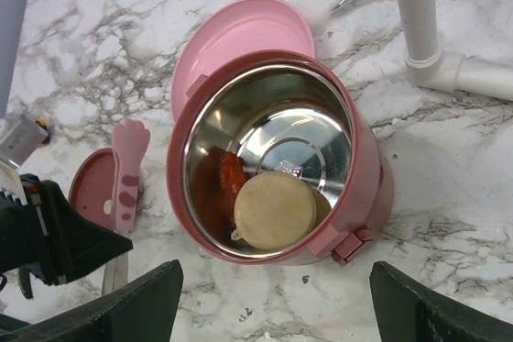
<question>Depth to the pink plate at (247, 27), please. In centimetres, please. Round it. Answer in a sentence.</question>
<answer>It's about 45 centimeters away.</answer>
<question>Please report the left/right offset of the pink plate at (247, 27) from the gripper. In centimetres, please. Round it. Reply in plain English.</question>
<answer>Roughly 4 centimeters to the left for the pink plate at (247, 27).</answer>
